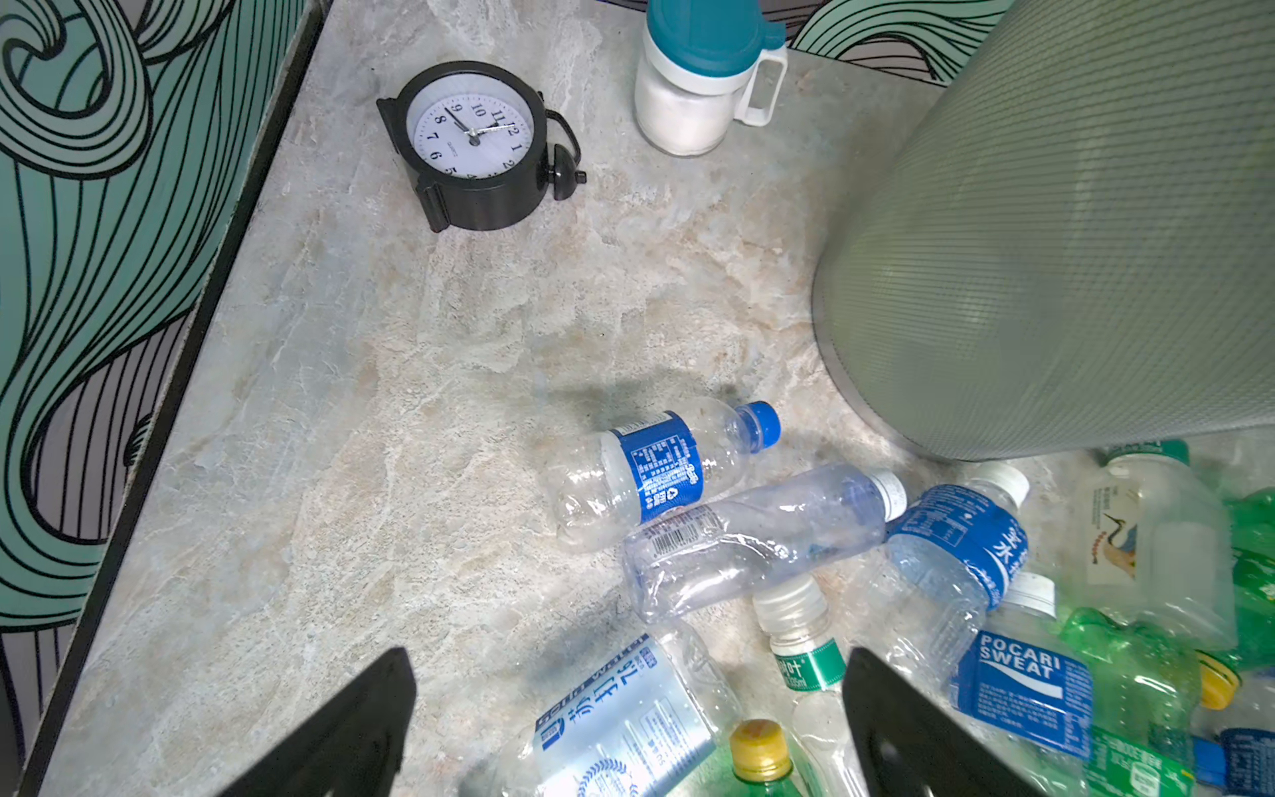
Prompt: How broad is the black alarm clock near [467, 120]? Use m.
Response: 0.106 meters

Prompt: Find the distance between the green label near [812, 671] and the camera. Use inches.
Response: 9.8 inches

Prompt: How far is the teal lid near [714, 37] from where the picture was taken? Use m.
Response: 0.305 meters

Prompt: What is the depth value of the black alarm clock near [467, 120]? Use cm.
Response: 32.4 centimeters

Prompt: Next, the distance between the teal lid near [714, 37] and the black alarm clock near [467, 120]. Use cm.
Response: 18.2 centimeters

